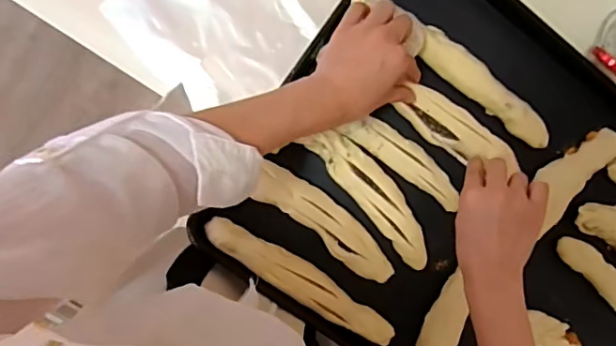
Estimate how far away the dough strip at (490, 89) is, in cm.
56.2
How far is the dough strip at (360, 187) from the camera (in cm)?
56.3
